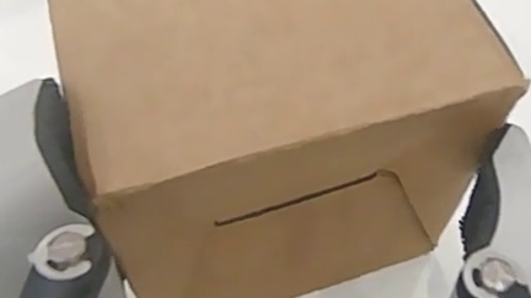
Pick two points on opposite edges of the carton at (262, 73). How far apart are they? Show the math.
Physical size ~ 8.1 cm
Edges: (72, 137), (477, 2)
Size in pixels = sqrt((477 - 72)**2 + (137 - 2)**2) = 427 px
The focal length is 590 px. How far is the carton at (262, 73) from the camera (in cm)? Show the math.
Depth = focal length * physical size / size in pixels = 590 * 8.1 / 427 = 11.2 cm
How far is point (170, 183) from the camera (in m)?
0.10
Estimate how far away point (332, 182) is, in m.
0.11
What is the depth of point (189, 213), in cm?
10.6
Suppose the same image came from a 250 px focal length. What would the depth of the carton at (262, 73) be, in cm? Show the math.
Depth = focal length * physical size / size in pixels = 250 * 8.1 / 427 = 4.7 cm
